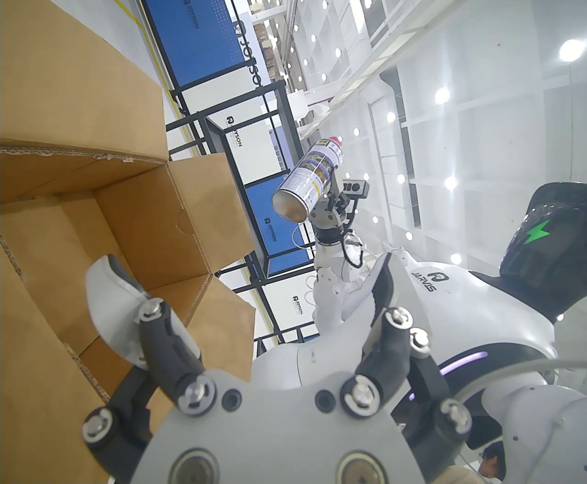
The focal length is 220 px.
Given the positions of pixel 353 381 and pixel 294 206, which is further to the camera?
pixel 294 206

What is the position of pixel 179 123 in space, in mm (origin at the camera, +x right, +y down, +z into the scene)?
(-401, -486, 856)

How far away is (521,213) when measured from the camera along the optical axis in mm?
3572

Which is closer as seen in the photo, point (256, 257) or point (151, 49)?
point (256, 257)

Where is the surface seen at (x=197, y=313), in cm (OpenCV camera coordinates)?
(-12.5, 10.1, 32.7)

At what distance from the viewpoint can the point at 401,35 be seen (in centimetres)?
387.3

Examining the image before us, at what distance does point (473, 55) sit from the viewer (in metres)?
3.342

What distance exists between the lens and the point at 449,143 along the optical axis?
4.251m

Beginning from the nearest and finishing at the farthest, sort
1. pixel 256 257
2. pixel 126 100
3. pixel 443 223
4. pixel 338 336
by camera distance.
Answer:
pixel 126 100 → pixel 338 336 → pixel 256 257 → pixel 443 223

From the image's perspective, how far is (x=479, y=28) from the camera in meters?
3.080

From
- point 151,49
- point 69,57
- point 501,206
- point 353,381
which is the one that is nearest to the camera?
point 353,381

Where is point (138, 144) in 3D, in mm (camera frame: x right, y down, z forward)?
(-200, -143, 301)

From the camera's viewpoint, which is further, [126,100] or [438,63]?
[438,63]

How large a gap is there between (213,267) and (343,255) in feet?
0.924

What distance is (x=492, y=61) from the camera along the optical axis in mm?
3138

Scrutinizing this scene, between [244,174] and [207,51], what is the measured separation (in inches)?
60.01

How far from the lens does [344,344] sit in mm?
459

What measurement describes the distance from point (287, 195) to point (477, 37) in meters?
5.466

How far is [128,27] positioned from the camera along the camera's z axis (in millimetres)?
2001

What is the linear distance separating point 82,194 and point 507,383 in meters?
0.728

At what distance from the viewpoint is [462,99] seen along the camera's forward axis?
3751mm

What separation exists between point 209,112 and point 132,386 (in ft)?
3.222

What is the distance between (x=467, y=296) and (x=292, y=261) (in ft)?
10.070
